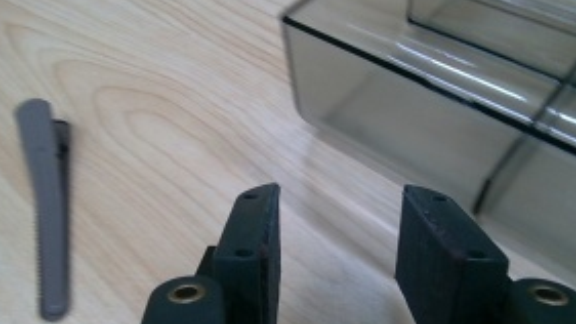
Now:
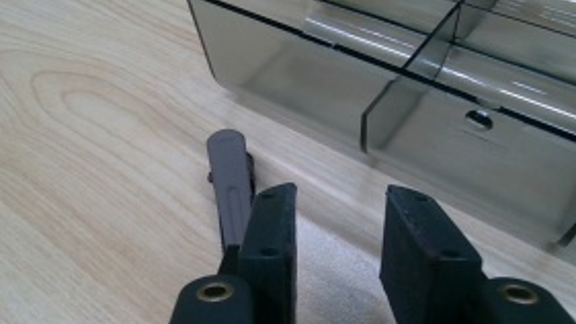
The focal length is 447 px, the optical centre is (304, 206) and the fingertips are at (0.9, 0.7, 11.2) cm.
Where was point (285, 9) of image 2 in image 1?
[378, 32]
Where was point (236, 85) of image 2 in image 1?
[319, 118]
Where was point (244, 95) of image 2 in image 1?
[327, 130]
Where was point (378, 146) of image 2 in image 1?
[494, 212]
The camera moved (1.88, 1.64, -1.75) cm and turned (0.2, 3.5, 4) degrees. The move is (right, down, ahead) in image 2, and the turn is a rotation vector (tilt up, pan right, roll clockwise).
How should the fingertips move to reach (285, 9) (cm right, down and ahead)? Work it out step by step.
Same point in image 1: (378, 32)
Lens distortion: small
Without the rotation = (378, 32) rotated by (-0.2, -3.5, -4) degrees = (338, 31)
Parallax in x = 338 − 285 = 53 px
Pixels from centre = 338 − 304 = 34 px
Depth = (focal length × move right − pixels from centre × move ahead) ÷ parallax = (447 × 1.88 − 34 × (-1.75)) ÷ 53 = (840.36 − (-59.5)) ÷ 53 = 899.86 ÷ 53 = 17.0 cm
Right of the camera = (x − centre x) × depth ÷ focal length = (285 − 304) × 17.0 ÷ 447 = -0.7 cm
Down from the camera = (y − centre y) × depth ÷ focal length = (9 − 206) × 17.0 ÷ 447 = -7.5 cm
From the fingertips = (right, down, depth) − fingertips = (-0.7, -7.5, 17.0) − (0.9, 0.7, 11.2) = (-1.6, -8.2, 5.8) cm
Would the fingertips close on that exact spot? no
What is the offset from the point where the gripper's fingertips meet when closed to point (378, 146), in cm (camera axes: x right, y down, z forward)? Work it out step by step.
Same point in image 1: (494, 212)
Lens distortion: small
Without the rotation = (494, 212) rotated by (-0.2, -3.5, -4) degrees = (463, 201)
Parallax in x = 463 − 378 = 85 px
Pixels from centre = 463 − 304 = 159 px
Depth = (focal length × move right − pixels from centre × move ahead) ÷ parallax = (447 × 1.88 − 159 × (-1.75)) ÷ 85 = (840.36 − (-278.25)) ÷ 85 = 1118.61 ÷ 85 = 13.2 cm
Right of the camera = (x − centre x) × depth ÷ focal length = (378 − 304) × 13.2 ÷ 447 = 2.2 cm
Down from the camera = (y − centre y) × depth ÷ focal length = (146 − 206) × 13.2 ÷ 447 = -1.8 cm
From the fingertips = (right, down, depth) − fingertips = (2.2, -1.8, 13.2) − (0.9, 0.7, 11.2) = (1.3, -2.5, 2.0) cm
Would the fingertips close on that exact spot? no
